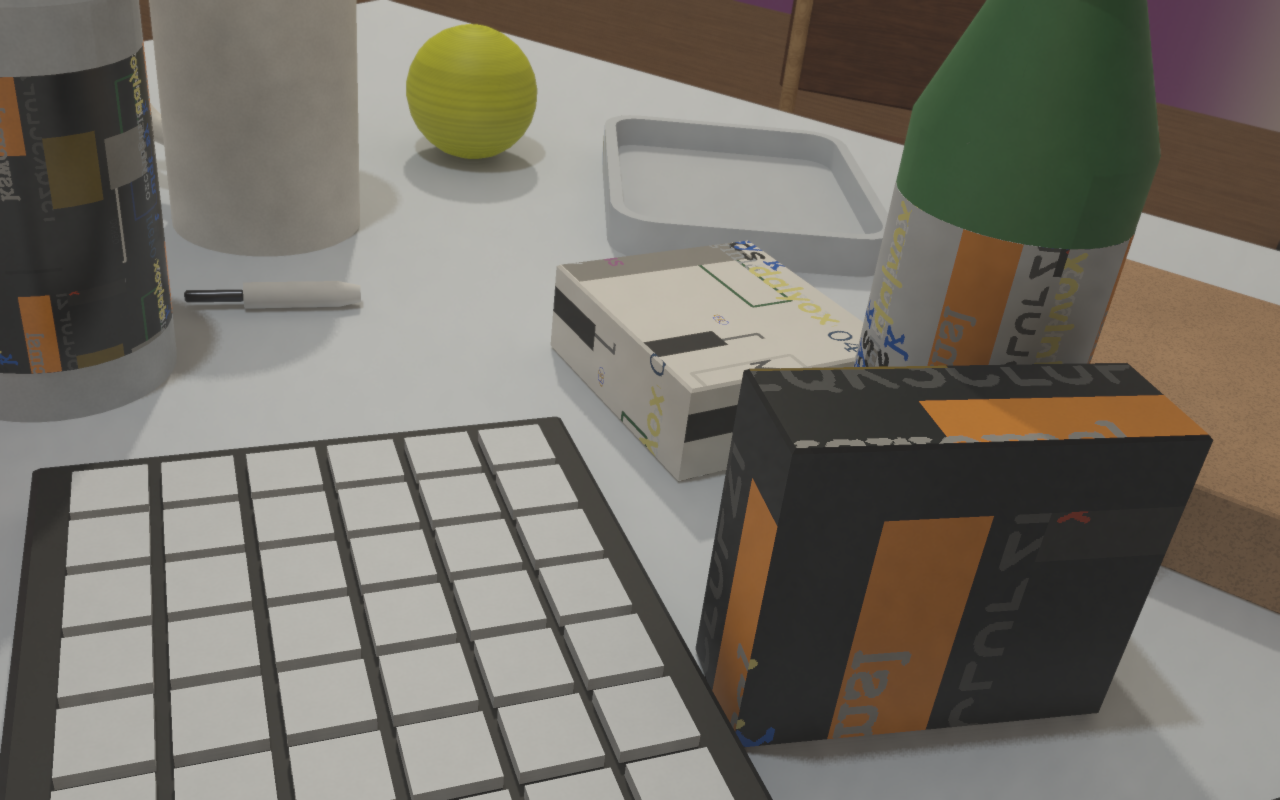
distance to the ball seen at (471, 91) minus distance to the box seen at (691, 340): 154 mm
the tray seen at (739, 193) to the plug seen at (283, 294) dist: 215 mm
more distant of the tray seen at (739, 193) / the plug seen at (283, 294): The tray
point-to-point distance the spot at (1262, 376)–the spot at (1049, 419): 175 mm
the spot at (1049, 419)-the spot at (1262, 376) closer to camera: The spot at (1049, 419)
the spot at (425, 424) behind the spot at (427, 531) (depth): 64 mm
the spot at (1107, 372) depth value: 242 mm
